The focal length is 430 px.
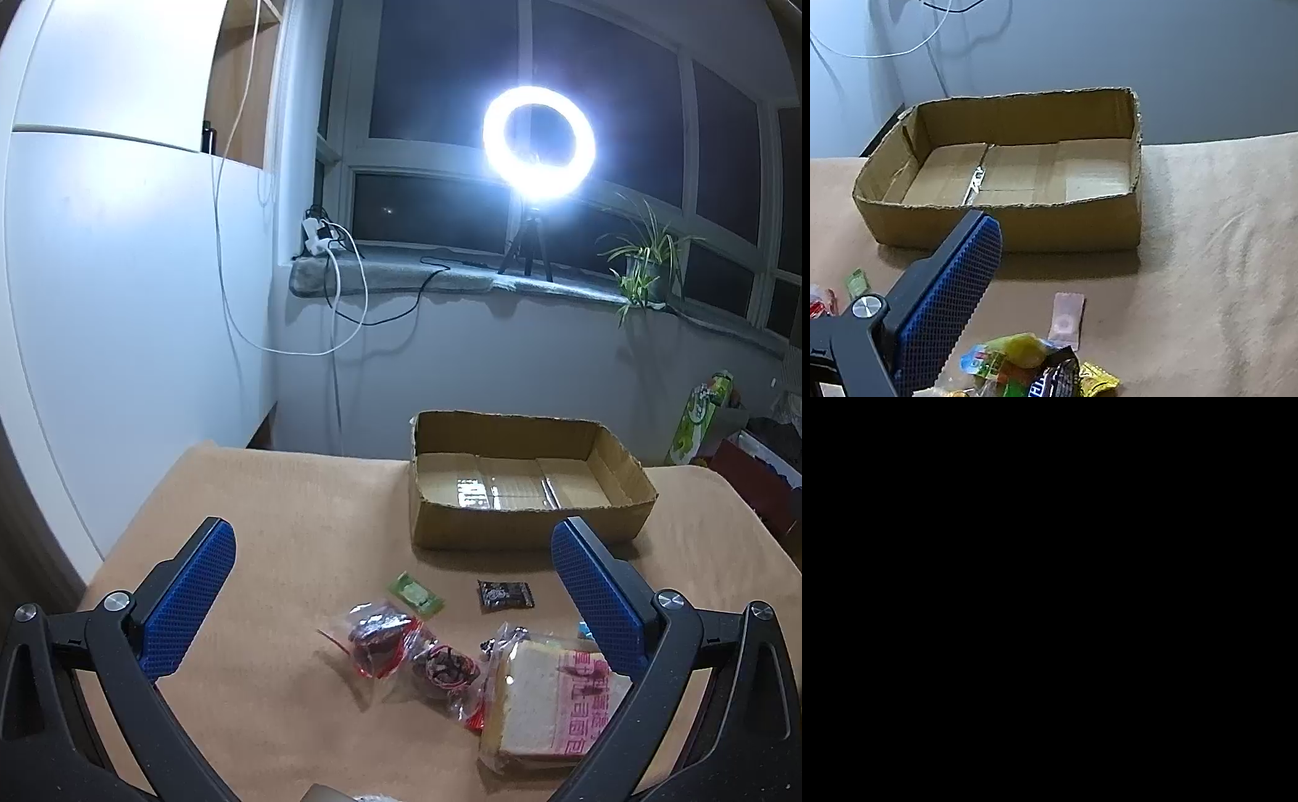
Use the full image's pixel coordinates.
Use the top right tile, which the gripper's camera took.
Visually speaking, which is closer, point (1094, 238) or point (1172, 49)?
point (1094, 238)

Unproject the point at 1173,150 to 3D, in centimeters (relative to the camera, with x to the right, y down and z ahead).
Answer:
(12.5, -4.9, 43.4)

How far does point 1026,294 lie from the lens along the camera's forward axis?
13.12 inches

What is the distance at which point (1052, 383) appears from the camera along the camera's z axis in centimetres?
24.5

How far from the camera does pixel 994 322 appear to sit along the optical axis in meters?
0.32

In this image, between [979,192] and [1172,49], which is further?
[1172,49]

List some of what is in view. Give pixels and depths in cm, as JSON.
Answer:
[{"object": "pale pink sachet", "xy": [1066, 317], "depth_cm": 30.6}, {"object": "yellow sachet", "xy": [1091, 388], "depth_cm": 25.0}]

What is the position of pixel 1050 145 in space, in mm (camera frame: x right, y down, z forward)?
(-3, -57, 471)

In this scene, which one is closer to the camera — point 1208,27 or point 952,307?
point 952,307

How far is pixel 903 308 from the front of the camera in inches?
3.31

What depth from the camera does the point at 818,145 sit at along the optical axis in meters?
0.68

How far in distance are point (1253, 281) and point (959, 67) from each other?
0.75m

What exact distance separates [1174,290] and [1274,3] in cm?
63.2

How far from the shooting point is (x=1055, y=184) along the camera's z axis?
41.9 centimetres

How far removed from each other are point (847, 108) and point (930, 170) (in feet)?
1.34

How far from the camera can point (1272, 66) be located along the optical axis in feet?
2.40

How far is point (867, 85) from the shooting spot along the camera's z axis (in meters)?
0.81

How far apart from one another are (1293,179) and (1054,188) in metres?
0.23
